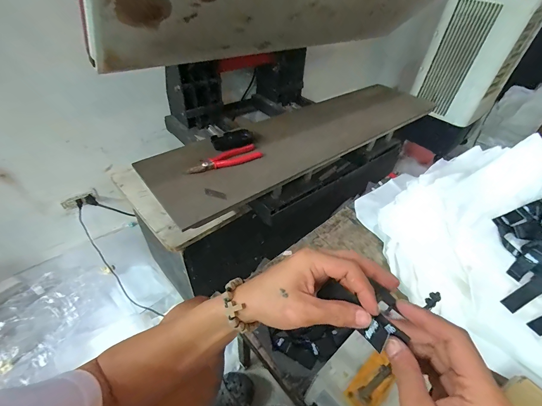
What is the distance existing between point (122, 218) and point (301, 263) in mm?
1088

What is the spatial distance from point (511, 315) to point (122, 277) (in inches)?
43.92

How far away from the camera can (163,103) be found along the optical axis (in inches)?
36.60

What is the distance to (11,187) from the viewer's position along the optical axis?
2.870 feet

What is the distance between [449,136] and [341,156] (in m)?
0.94

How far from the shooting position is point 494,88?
49.96 inches

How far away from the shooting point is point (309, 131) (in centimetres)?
72.0

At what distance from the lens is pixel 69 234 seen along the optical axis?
1.04 metres

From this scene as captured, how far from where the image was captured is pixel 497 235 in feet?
1.83

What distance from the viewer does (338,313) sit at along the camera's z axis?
9.82 inches

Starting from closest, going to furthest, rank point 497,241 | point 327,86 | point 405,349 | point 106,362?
point 405,349, point 106,362, point 497,241, point 327,86

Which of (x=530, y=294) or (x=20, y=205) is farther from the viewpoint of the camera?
(x=20, y=205)

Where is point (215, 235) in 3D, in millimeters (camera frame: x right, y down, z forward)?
(-142, 84, 701)

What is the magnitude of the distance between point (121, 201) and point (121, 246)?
24.2 centimetres

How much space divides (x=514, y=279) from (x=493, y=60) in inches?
41.07

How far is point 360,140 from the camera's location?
2.487 feet

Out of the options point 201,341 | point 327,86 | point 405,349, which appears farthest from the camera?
point 327,86

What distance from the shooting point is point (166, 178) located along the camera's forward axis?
581mm

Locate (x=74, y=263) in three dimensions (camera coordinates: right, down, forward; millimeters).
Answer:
(-794, 243, 1098)

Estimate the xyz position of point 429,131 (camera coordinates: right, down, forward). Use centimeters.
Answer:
(78.2, -35.5, 134.2)

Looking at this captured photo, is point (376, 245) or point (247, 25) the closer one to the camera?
point (247, 25)

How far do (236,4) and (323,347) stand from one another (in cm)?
64.3

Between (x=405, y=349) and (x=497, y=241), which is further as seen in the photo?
(x=497, y=241)
